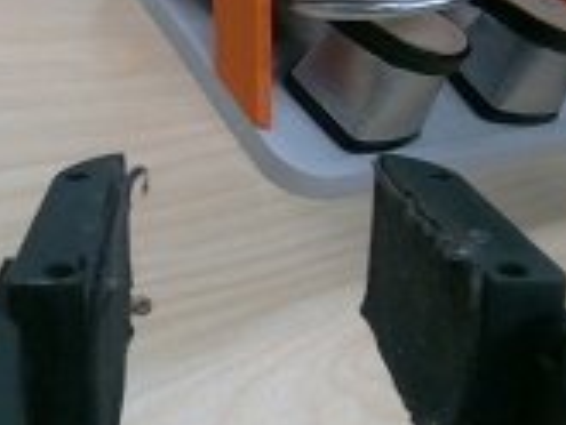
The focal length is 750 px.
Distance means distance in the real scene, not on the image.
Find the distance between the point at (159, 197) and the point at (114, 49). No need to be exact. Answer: About 9 centimetres, straight-line.
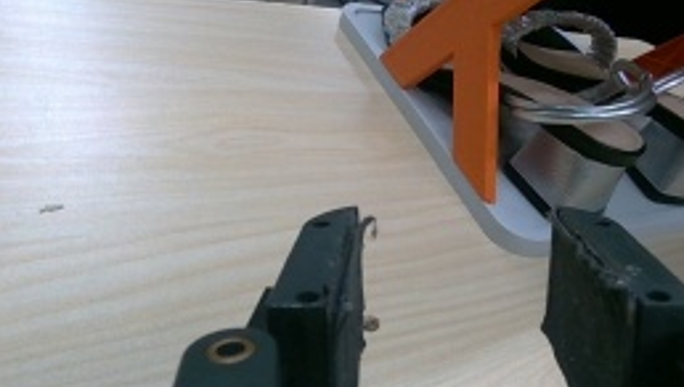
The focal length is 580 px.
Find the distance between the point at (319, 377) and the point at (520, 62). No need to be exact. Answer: About 41 centimetres, straight-line.
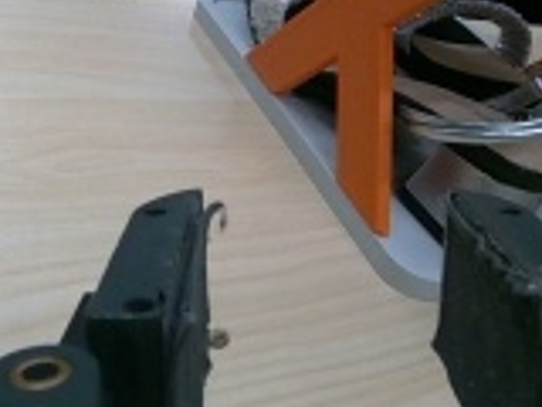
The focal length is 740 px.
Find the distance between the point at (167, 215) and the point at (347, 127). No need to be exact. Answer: About 25 centimetres, straight-line.
